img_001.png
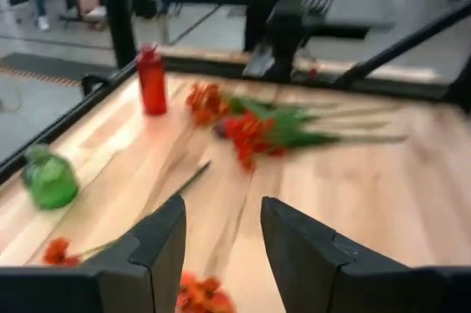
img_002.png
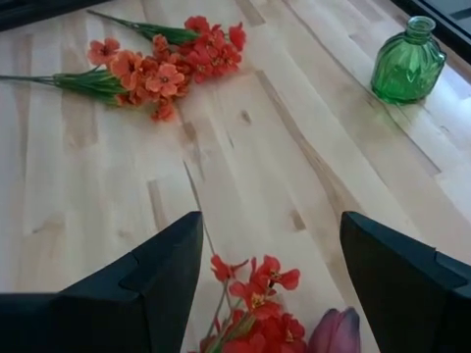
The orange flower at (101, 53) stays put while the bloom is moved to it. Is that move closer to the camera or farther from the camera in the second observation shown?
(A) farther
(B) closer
(A)
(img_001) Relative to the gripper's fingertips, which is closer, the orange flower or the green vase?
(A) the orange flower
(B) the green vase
(A)
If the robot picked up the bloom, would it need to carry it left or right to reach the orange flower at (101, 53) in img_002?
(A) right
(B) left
(B)
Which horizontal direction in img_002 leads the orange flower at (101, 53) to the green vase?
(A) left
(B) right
(B)
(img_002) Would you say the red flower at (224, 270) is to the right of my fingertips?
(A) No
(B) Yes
(A)
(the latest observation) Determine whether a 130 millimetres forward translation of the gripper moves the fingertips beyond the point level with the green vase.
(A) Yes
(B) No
(B)
